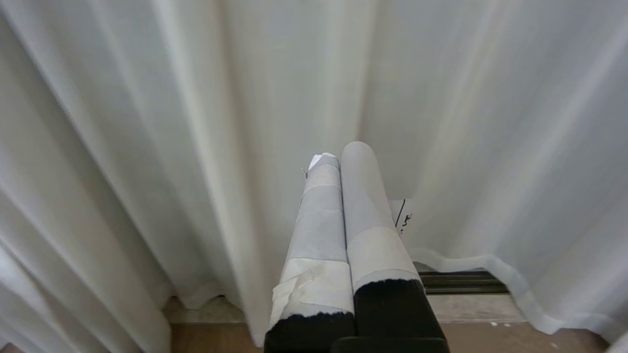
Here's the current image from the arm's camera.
Looking at this photo, is the hem at pixel [480, 265] or the spot at pixel [508, 89] farther from where the picture was taken? Tell me briefly.
The farther one is the hem at pixel [480, 265].
Looking at this photo, is the floor at pixel [209, 343] or the spot at pixel [180, 210] farther from where the picture was taken? Tell me briefly.
The farther one is the floor at pixel [209, 343].
Looking at this photo, is the spot at pixel [618, 53] or the spot at pixel [141, 273] farther from where the picture was taken? Tell me briefly.
The farther one is the spot at pixel [141, 273].
Looking at this photo, is the spot at pixel [571, 104] or the spot at pixel [169, 82] farther from where the picture was taken? Tell me briefly.
The farther one is the spot at pixel [571, 104].
What's the distance from my viewpoint to the spot at pixel [239, 150]? Tell me briefly.
Depth: 0.504 m.
Calculate the distance from the hem at pixel [480, 265] to the spot at pixel [571, 104]. Tell me briefly.
Roughly 0.525 m in a straight line.
